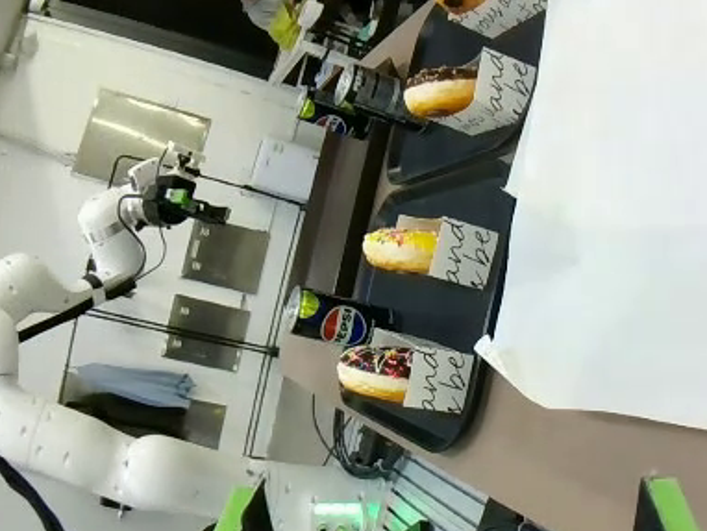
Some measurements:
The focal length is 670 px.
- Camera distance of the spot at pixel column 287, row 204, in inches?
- It's roughly 171.4in from the lens.
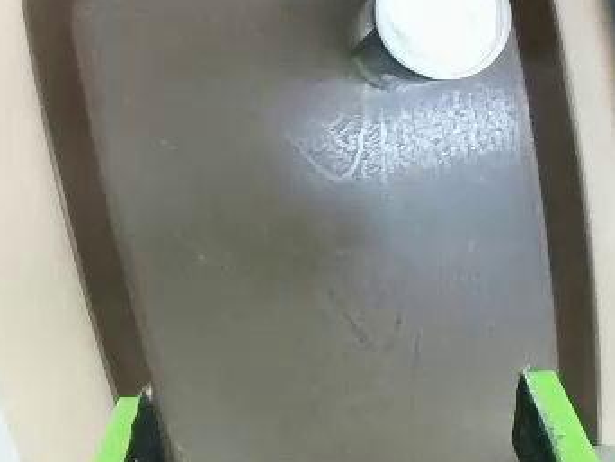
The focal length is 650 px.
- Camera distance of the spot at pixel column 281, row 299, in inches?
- It's roughly 14.8in from the lens.
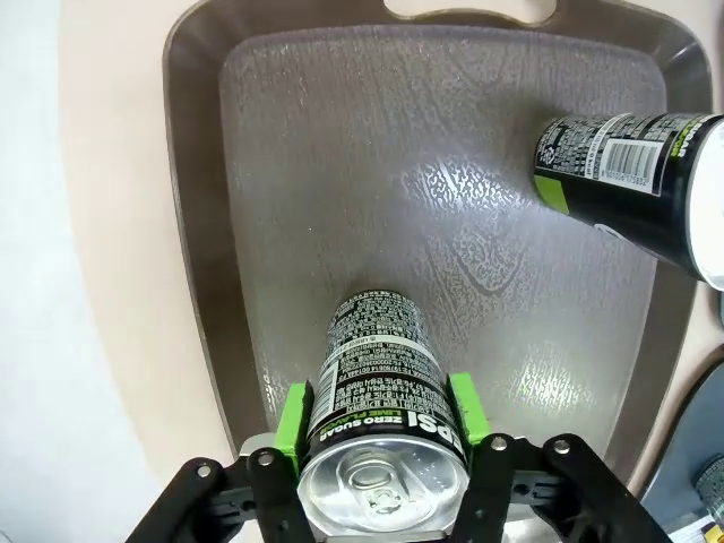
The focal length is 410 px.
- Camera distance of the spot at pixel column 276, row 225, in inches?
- It's roughly 8.0in from the lens.
